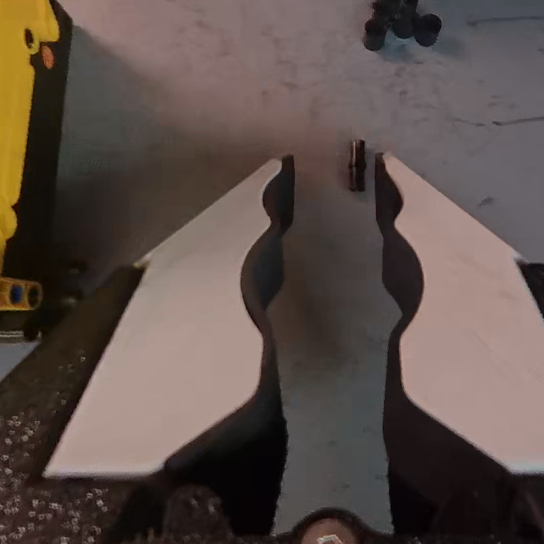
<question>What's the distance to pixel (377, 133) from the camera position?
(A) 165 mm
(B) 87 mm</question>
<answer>A</answer>
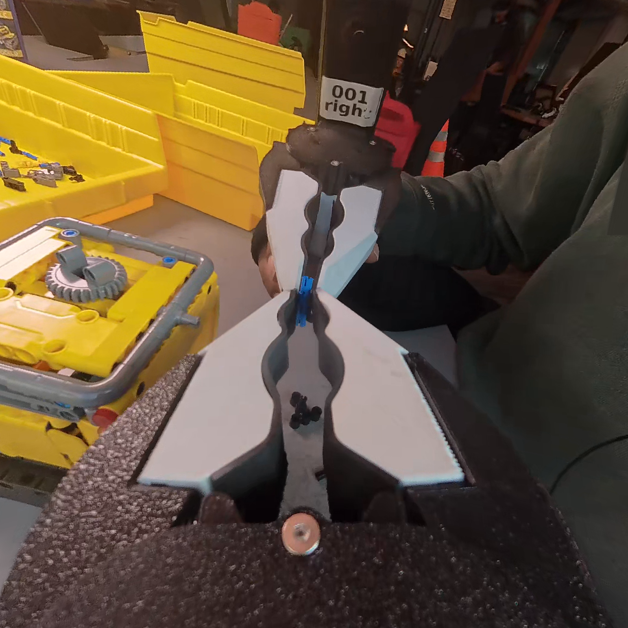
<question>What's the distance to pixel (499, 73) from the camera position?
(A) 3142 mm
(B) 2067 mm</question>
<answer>A</answer>
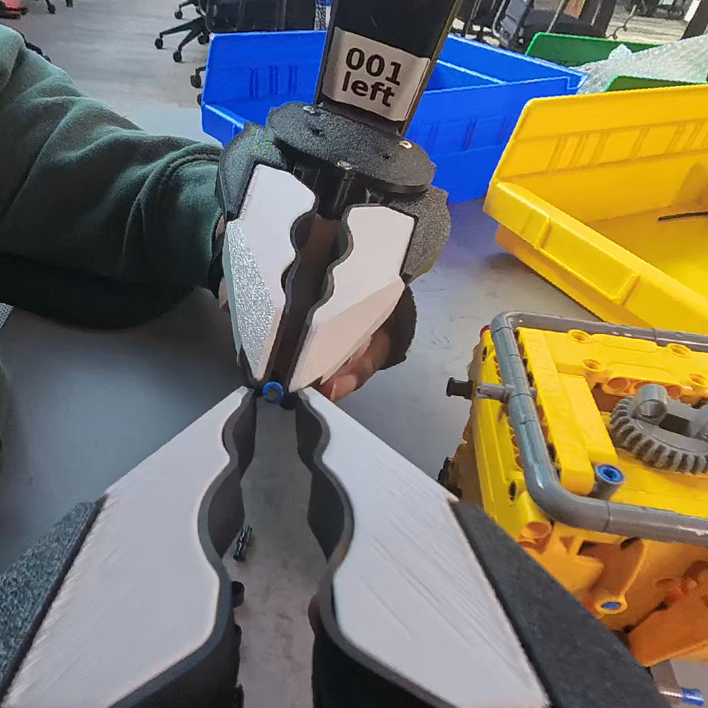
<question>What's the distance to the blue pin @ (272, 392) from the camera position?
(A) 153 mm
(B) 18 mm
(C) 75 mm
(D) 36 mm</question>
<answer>A</answer>
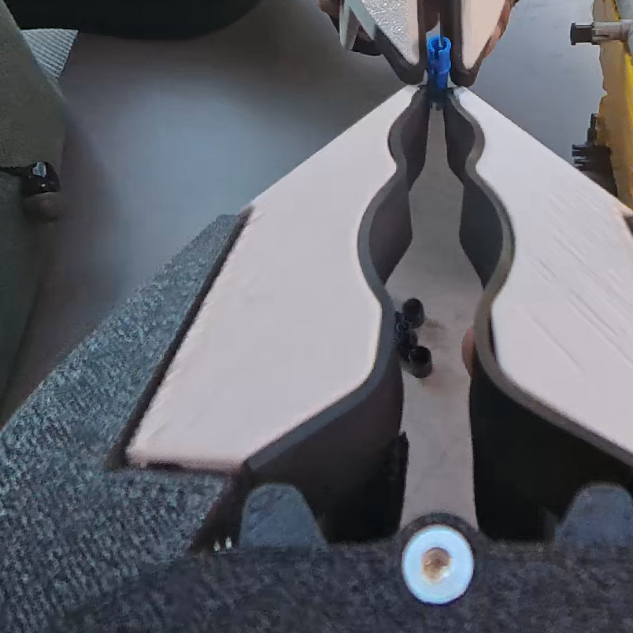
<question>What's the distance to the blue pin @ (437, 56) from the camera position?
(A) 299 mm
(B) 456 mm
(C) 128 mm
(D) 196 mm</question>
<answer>C</answer>
